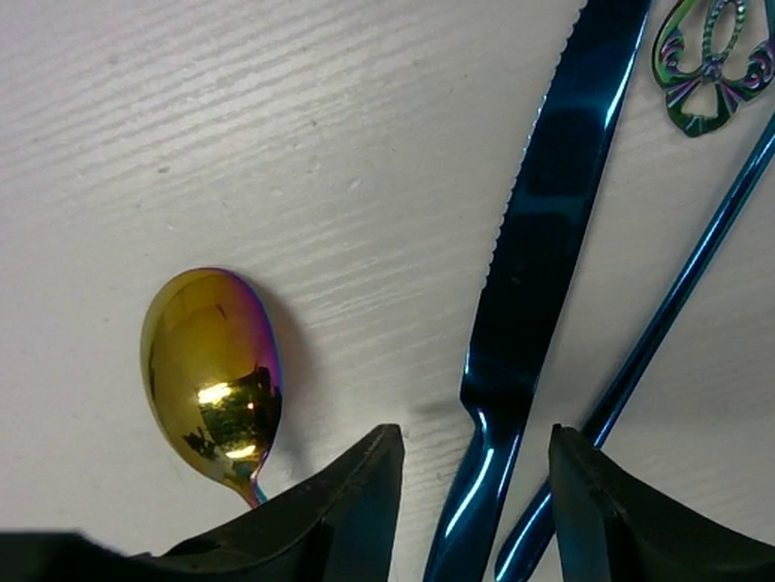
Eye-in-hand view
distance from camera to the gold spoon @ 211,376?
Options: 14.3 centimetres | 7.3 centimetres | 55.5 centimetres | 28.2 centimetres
14.3 centimetres

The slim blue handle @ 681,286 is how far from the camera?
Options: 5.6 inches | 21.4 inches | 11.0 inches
5.6 inches

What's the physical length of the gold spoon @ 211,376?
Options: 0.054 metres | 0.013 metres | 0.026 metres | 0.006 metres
0.054 metres

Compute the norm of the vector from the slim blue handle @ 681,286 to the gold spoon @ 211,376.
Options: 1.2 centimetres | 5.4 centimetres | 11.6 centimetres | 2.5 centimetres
11.6 centimetres

